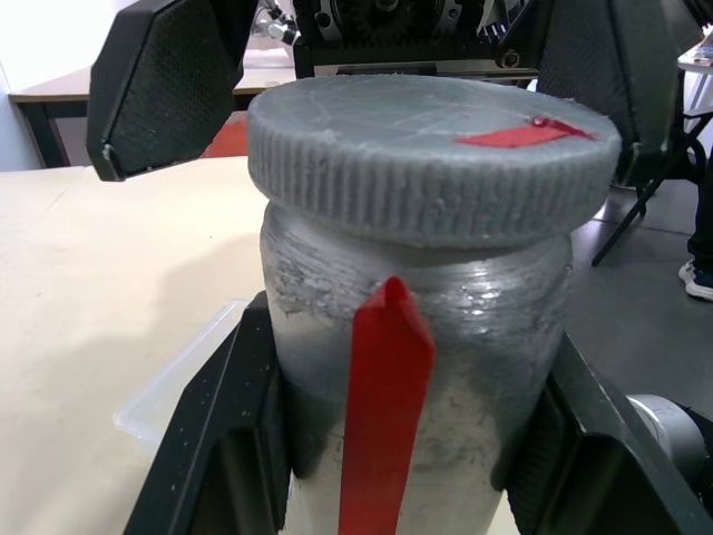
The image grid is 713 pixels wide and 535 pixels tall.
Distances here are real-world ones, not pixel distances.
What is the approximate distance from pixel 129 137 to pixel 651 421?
0.386 m

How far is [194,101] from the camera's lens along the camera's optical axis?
79 mm

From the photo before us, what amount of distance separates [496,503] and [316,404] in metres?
0.038

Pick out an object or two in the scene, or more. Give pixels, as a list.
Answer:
- box (178, 375)
- red strip (384, 412)

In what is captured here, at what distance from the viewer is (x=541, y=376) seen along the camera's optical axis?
0.062 meters

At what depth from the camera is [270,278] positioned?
61 millimetres

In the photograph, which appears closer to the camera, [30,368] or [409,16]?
[409,16]

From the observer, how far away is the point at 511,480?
0.236 ft

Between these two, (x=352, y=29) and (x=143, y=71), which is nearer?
(x=143, y=71)

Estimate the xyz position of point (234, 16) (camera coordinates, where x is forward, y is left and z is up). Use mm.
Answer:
(83, 23, 48)

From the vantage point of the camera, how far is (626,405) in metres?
0.061

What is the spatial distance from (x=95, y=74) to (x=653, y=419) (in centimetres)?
39.2

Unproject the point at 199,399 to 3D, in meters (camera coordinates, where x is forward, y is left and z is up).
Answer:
(0.061, 0.021, -0.018)

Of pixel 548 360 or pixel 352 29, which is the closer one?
pixel 548 360

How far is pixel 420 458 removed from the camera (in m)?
0.060

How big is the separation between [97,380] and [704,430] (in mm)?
420

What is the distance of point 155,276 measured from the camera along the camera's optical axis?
38.3 cm

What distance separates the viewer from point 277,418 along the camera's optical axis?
0.066m
